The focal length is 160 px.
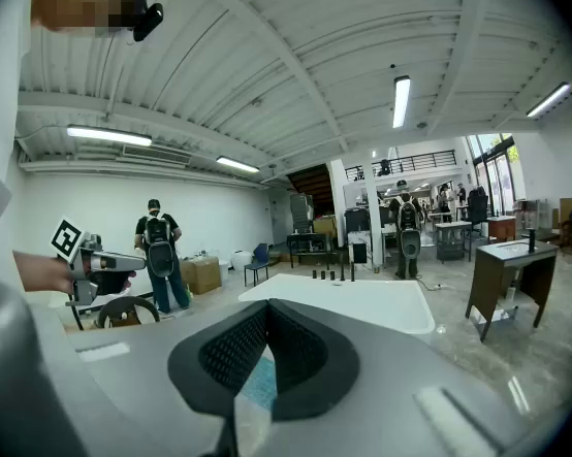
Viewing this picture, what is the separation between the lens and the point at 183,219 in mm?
2694

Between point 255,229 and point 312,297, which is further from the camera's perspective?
point 255,229

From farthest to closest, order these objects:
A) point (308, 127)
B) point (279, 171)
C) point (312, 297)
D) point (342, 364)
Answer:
1. point (279, 171)
2. point (308, 127)
3. point (312, 297)
4. point (342, 364)

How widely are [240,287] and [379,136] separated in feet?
11.963

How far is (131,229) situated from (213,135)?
6.747ft

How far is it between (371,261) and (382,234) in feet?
1.700

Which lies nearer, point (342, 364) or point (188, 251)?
point (342, 364)

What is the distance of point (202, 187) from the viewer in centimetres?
308.8

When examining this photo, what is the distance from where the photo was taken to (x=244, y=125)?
1924mm

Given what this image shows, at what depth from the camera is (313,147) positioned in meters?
2.616

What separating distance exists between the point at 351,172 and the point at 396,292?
16.106ft

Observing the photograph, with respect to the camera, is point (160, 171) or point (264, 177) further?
point (264, 177)

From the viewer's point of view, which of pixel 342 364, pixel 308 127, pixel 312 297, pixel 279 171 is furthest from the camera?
pixel 279 171

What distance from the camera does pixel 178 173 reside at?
95.52 inches

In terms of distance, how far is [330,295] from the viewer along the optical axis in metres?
1.276

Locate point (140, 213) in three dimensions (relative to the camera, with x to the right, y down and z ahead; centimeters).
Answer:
(-251.2, -28.5, 206.3)

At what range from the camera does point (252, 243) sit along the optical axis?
13.280 ft

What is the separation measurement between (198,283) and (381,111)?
12.583ft

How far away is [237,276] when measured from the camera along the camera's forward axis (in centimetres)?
295.9

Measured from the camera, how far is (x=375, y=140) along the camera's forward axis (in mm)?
2435

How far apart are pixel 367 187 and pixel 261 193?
2884 millimetres

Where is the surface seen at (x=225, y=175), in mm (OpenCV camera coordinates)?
(-1365, -1213, 3293)

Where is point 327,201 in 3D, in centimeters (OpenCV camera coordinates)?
(104.4, -66.7, 380.7)
